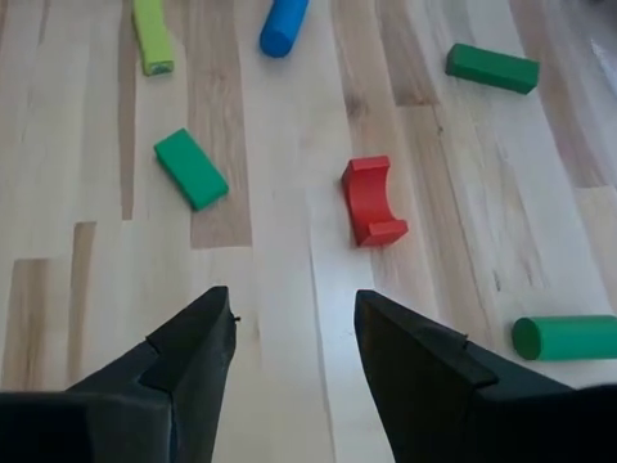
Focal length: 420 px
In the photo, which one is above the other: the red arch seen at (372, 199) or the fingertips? the red arch seen at (372, 199)
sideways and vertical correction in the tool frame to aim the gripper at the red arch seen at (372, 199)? 7.7 centimetres to the right, 3.2 centimetres down
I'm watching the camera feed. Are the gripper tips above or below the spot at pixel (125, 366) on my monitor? above
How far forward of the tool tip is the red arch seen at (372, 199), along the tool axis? 20.9 centimetres
